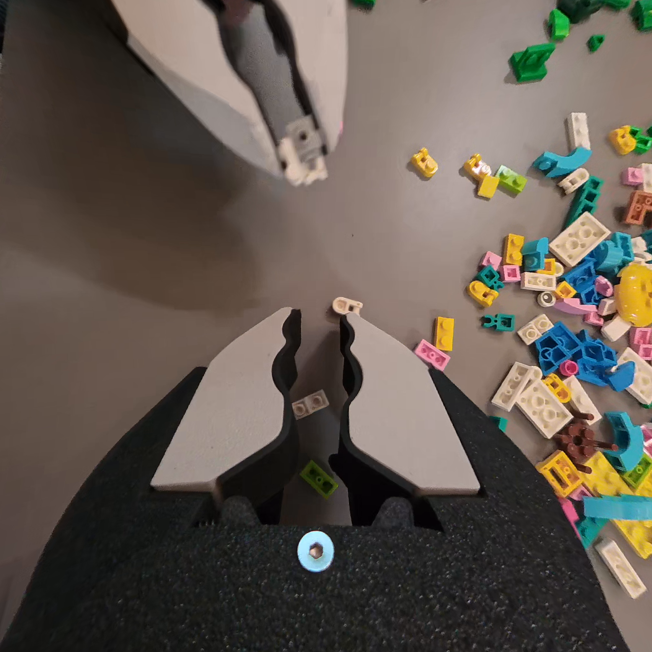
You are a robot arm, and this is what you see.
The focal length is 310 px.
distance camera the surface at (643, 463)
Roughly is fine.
6 inches.

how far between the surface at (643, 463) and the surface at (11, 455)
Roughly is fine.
11 inches.

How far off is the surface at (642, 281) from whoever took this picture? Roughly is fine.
6 inches.

